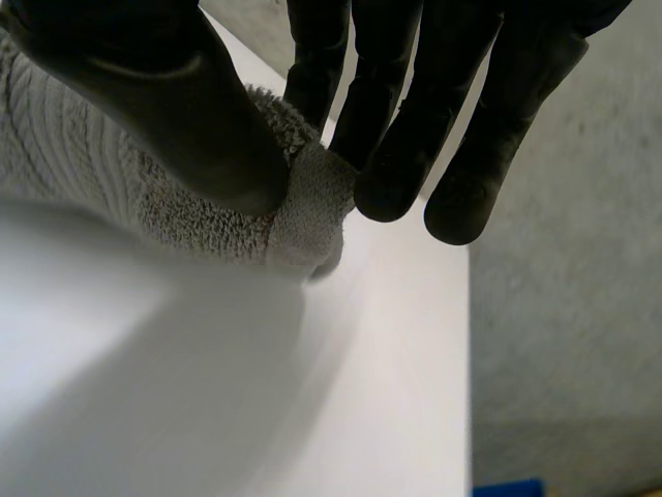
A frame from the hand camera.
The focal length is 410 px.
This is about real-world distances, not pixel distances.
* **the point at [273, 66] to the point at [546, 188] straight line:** 17.2 inches.
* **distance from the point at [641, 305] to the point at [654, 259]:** 2.9 inches.
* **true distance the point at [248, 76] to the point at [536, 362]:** 24.9 inches.
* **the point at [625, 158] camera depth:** 20.6 inches.
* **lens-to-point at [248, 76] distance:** 21.2 inches.
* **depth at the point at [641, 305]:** 23.1 inches.
